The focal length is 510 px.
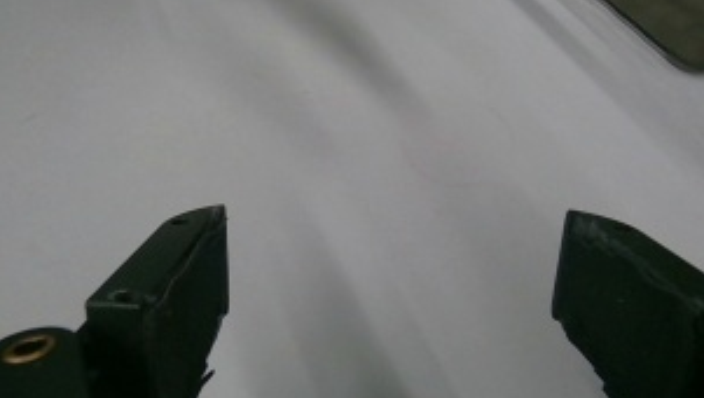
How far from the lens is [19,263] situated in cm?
16.1

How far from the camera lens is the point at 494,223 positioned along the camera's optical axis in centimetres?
16.3

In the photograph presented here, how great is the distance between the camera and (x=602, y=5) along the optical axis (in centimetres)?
21.2

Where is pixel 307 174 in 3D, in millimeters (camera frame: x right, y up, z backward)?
(-15, 8, -175)

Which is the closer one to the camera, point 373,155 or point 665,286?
point 665,286

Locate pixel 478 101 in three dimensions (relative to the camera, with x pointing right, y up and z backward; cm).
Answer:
(4.6, 3.6, -18.9)

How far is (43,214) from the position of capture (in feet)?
0.560

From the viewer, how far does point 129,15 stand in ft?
0.725

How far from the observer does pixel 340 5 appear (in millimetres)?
219

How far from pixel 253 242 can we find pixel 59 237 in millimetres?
66

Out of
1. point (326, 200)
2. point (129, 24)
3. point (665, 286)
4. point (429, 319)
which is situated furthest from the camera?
point (129, 24)

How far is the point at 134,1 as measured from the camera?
0.226 meters

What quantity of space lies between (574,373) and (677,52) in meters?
0.131

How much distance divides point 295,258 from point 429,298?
4.3 cm

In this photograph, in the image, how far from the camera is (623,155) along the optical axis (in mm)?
174

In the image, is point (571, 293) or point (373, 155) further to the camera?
point (373, 155)

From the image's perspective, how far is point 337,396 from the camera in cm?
13.7

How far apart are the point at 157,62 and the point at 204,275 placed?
0.151 metres

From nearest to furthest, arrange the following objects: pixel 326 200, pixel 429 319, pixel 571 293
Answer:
pixel 571 293 → pixel 429 319 → pixel 326 200

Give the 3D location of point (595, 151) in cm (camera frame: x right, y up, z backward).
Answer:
(8.3, 1.6, -17.5)

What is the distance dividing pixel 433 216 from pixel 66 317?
11.8cm

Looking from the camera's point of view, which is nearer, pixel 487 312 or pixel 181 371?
pixel 181 371

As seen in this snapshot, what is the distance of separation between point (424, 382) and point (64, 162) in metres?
0.146
